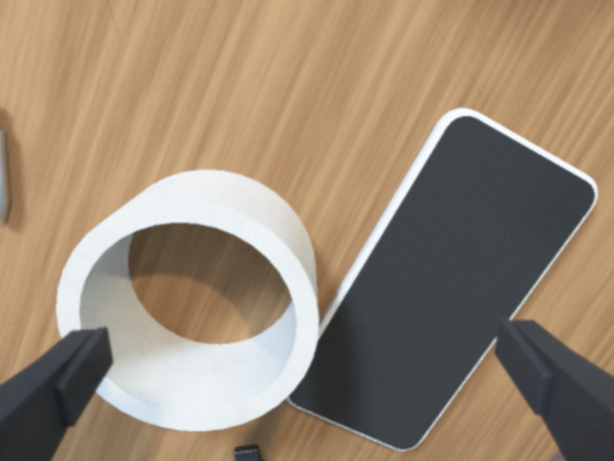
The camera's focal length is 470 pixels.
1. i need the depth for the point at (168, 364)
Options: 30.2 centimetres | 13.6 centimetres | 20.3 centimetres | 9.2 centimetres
20.3 centimetres
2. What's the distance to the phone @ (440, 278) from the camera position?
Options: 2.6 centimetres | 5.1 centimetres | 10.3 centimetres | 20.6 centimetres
20.6 centimetres
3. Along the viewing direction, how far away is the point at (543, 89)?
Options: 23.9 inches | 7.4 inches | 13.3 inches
7.4 inches
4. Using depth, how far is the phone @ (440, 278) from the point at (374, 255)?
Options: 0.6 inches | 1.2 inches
1.2 inches
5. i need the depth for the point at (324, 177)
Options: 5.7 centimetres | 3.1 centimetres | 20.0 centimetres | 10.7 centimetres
20.0 centimetres
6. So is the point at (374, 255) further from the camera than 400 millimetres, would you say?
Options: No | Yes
No
